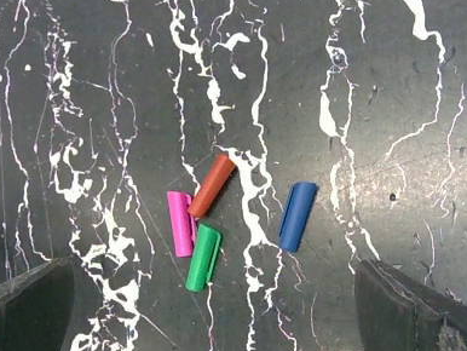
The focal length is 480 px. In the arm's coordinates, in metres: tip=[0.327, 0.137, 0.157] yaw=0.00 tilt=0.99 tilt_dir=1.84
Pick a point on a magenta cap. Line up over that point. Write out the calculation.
Magenta cap: pixel (183, 222)
Spot straight below the gripper: (305, 255)
Error right in the picture: about -0.075 m
Error up in the picture: about 0.020 m
Picture right, in the arm's axes = (cos(yaw), sin(yaw)) = (cos(0.00), sin(0.00)) = (1.000, 0.000)
Picture up, in the arm's axes = (-sin(yaw), cos(yaw)) = (0.000, 1.000)
Move = error right * picture right + error up * picture up = -0.075 * (1.000, 0.000) + 0.020 * (0.000, 1.000) = (-0.075, 0.020) m
Target = tip + move = (0.327, 0.137) + (-0.075, 0.020) = (0.252, 0.157) m
Distance to move = sqrt((-0.075)^2 + 0.020^2) = 0.078 m
Lined up before the move (within 0.02 m)? 0.078 >= 0.02, so no
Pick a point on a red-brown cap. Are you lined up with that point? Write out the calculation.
Red-brown cap: pixel (223, 166)
Spot straight below the gripper: (305, 255)
Error right in the picture: about -0.047 m
Error up in the picture: about 0.053 m
Picture right, in the arm's axes = (cos(yaw), sin(yaw)) = (cos(0.00), sin(0.00)) = (1.000, 0.000)
Picture up, in the arm's axes = (-sin(yaw), cos(yaw)) = (0.000, 1.000)
Move = error right * picture right + error up * picture up = -0.047 * (1.000, 0.000) + 0.053 * (0.000, 1.000) = (-0.047, 0.053) m
Target = tip + move = (0.327, 0.137) + (-0.047, 0.053) = (0.280, 0.190) m
Distance to move = sqrt((-0.047)^2 + 0.053^2) = 0.071 m
Lined up (within 0.02 m)? 0.071 >= 0.02, so no
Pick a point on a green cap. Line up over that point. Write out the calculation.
Green cap: pixel (209, 239)
Spot straight below the gripper: (305, 255)
Error right in the picture: about -0.057 m
Error up in the picture: about 0.009 m
Picture right, in the arm's axes = (cos(yaw), sin(yaw)) = (cos(0.00), sin(0.00)) = (1.000, 0.000)
Picture up, in the arm's axes = (-sin(yaw), cos(yaw)) = (0.000, 1.000)
Move = error right * picture right + error up * picture up = -0.057 * (1.000, 0.000) + 0.009 * (0.000, 1.000) = (-0.057, 0.009) m
Target = tip + move = (0.327, 0.137) + (-0.057, 0.009) = (0.270, 0.146) m
Distance to move = sqrt((-0.057)^2 + 0.009^2) = 0.058 m
Lined up before the move (within 0.02 m)? 0.058 >= 0.02, so no
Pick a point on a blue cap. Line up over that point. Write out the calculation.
Blue cap: pixel (301, 196)
Spot straight below the gripper: (305, 255)
Error right in the picture: about 0.000 m
Error up in the picture: about 0.034 m
Picture right, in the arm's axes = (cos(yaw), sin(yaw)) = (cos(0.00), sin(0.00)) = (1.000, 0.000)
Picture up, in the arm's axes = (-sin(yaw), cos(yaw)) = (0.000, 1.000)
Move = error right * picture right + error up * picture up = 0.000 * (1.000, 0.000) + 0.034 * (0.000, 1.000) = (0.000, 0.034) m
Target = tip + move = (0.327, 0.137) + (0.000, 0.034) = (0.327, 0.171) m
Distance to move = sqrt(0.000^2 + 0.034^2) = 0.034 m
Lined up before the move (within 0.02 m)? 0.034 >= 0.02, so no
